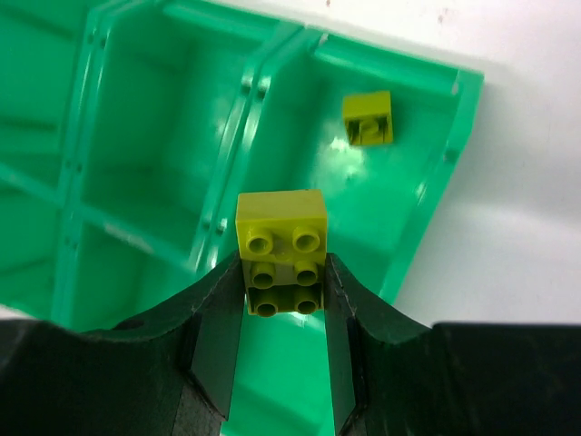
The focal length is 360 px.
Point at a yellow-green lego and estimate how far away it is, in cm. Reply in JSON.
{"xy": [366, 111], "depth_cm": 23.3}
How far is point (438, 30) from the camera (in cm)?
24.3
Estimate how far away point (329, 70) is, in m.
0.240
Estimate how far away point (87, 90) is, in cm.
24.4
